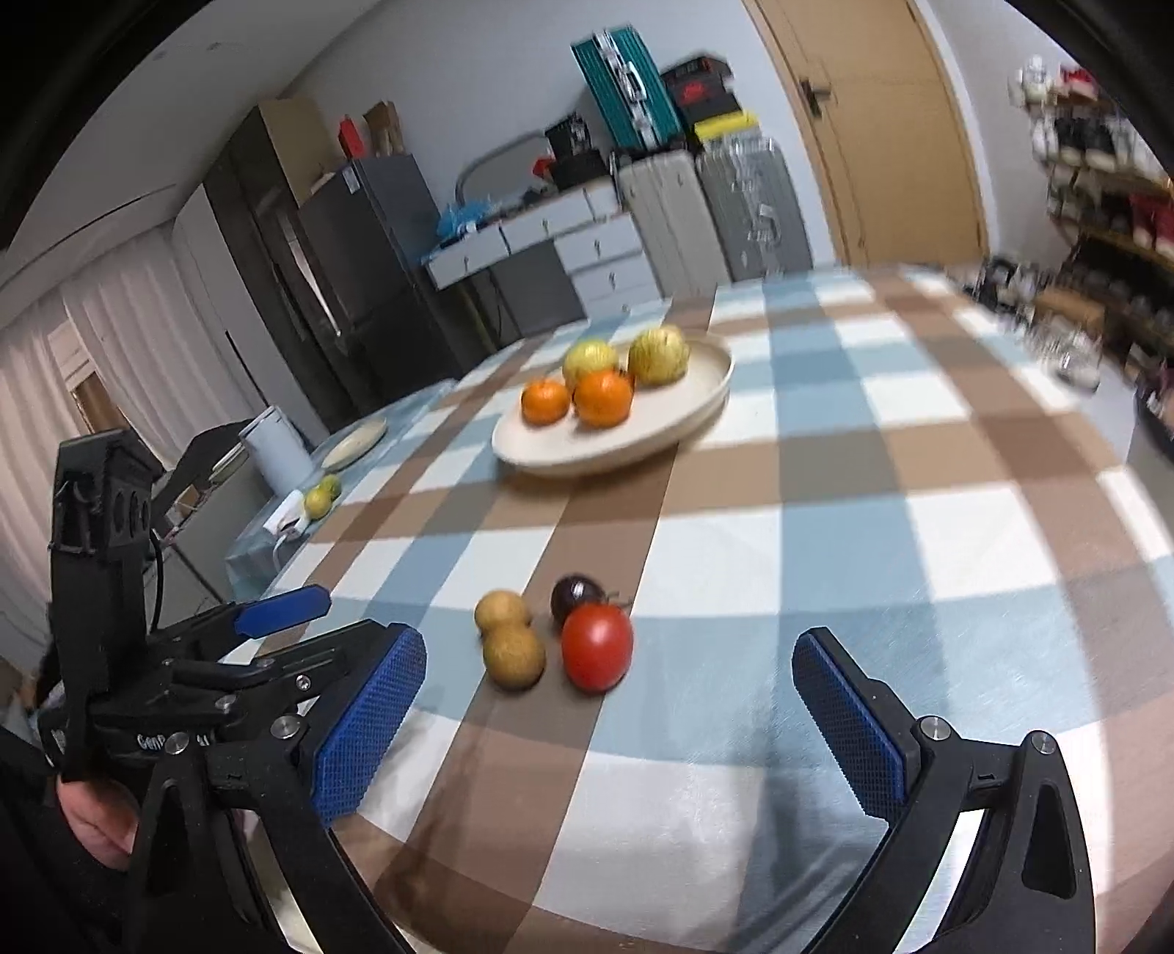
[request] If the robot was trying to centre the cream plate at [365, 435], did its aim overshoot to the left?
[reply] No.
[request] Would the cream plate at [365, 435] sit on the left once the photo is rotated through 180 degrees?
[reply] No.
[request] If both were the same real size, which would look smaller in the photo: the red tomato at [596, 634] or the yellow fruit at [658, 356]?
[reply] The yellow fruit.
